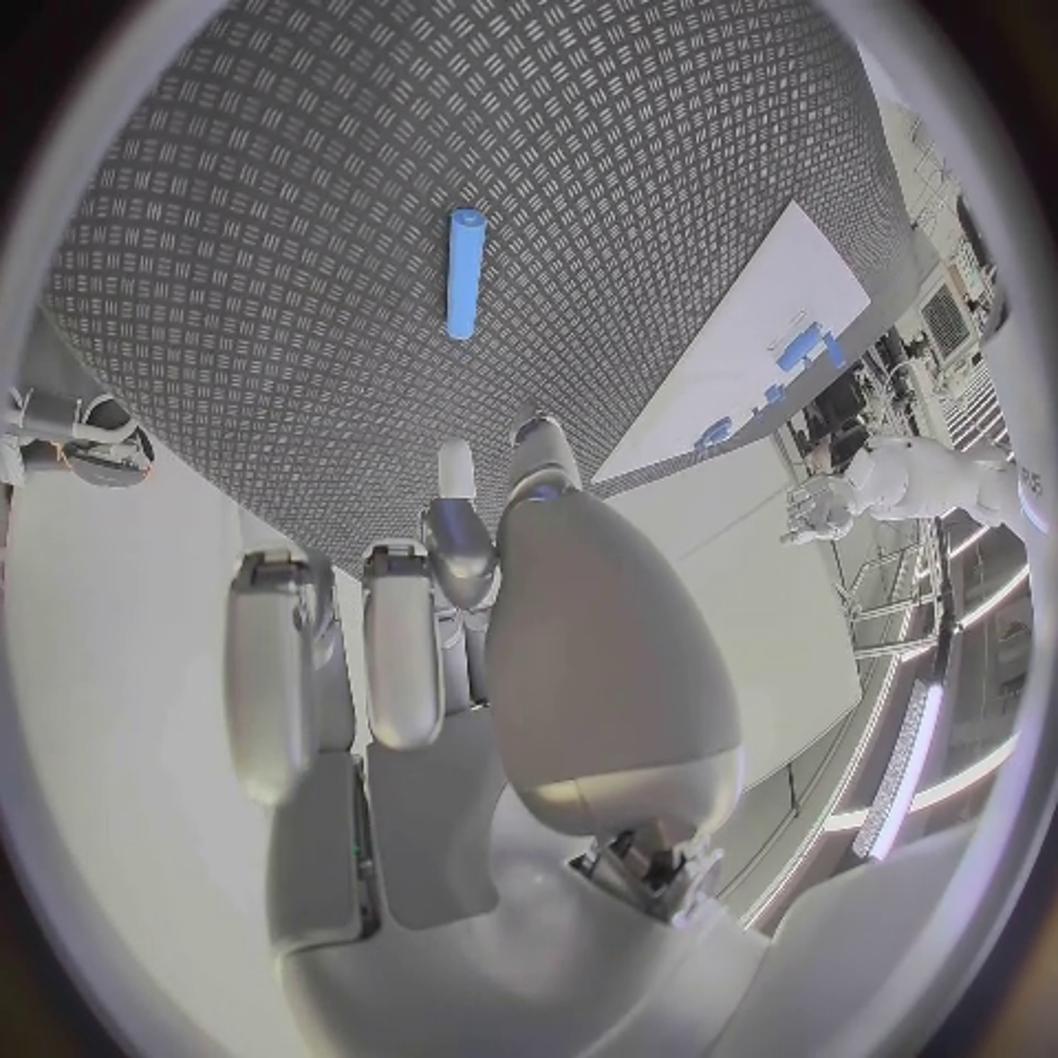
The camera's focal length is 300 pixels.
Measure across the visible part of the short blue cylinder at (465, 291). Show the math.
True size ≈ 5.1 cm
Opposite edges: (464, 338), (468, 210)
Size in the image = √((468 − 464)² + (338 − 210)²) = 128 px
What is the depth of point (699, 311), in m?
0.194
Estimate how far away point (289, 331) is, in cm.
10.0
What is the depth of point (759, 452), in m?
1.059
